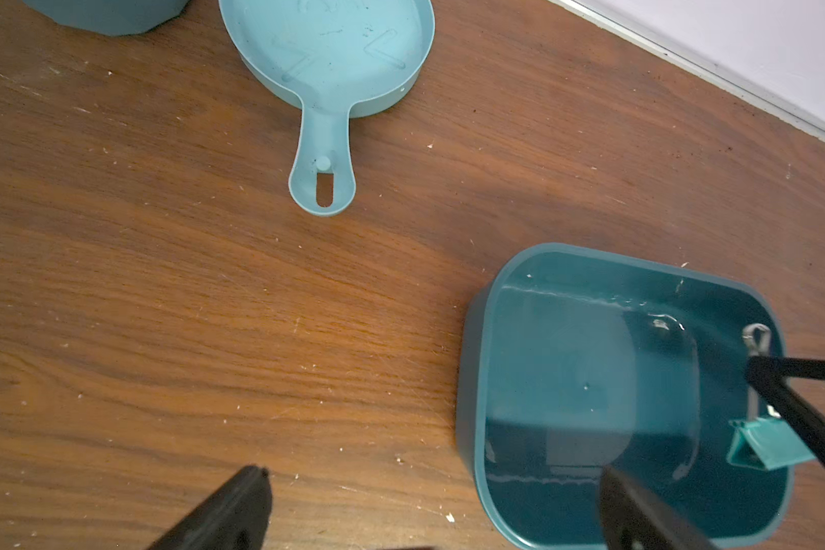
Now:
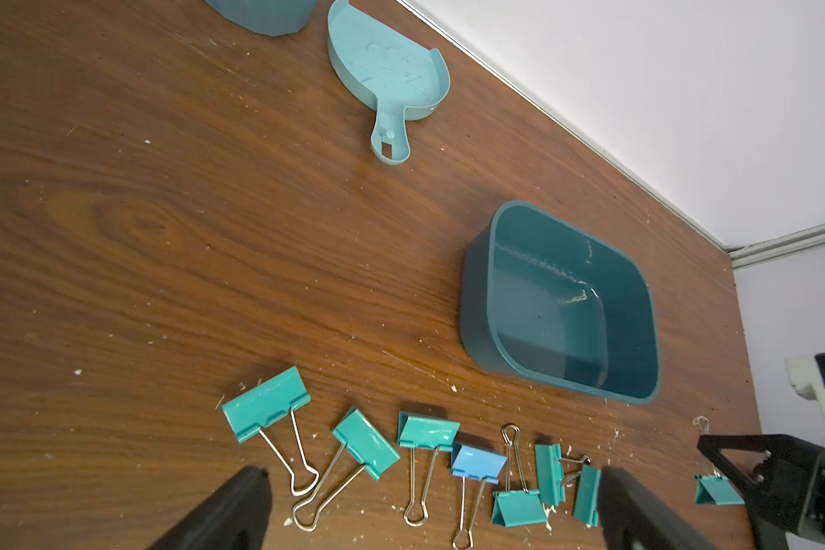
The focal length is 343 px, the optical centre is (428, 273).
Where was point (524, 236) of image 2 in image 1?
[563, 274]
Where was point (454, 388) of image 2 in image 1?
[451, 518]
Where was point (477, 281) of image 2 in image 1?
[470, 390]
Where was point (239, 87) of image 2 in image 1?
[100, 136]
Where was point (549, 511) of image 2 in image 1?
out of view
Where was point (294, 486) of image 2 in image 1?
out of view
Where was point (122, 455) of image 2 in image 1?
out of view
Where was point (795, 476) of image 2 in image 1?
out of view
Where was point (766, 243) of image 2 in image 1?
out of view
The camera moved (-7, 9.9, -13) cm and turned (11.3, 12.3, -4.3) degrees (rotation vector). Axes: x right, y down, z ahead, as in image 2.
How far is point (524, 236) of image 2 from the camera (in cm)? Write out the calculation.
In image 1: (563, 274)
Lens distortion: small
With the camera's turn undone = (563, 274) rotated by (-11.3, -12.3, 4.3) degrees = (482, 348)
Disparity in y = 348 - 236 = 112 px
Pixels from centre = 348 - 273 = 75 px
Depth = (focal length * move down - pixels from centre * move ahead) / disparity = (343 * 9.9 - 75 * (-13)) / 112 = (3395.7 - (-975)) / 112 = 4370.7 / 112 = 39.0 cm
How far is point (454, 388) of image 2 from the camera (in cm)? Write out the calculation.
In image 1: (451, 518)
Lens distortion: small, but non-square pixels can throw off triangulation
Depth by eye ≈ 33.1 cm
